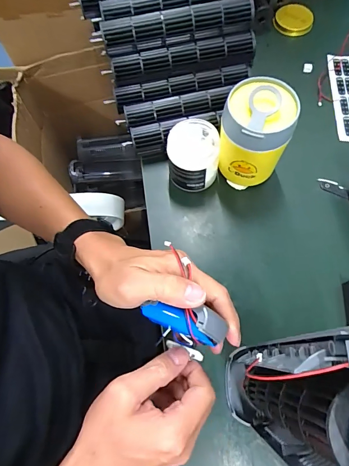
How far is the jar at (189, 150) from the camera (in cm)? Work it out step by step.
Opposite edges: (192, 118), (192, 192)
Actual size ~ 10.8 cm
Size in the image = 192 - 118 = 74 px
Focal length ~ 330 px
Depth = focal length * actual size / size in the image = 330 * 10.8 / 74 = 48.2 cm
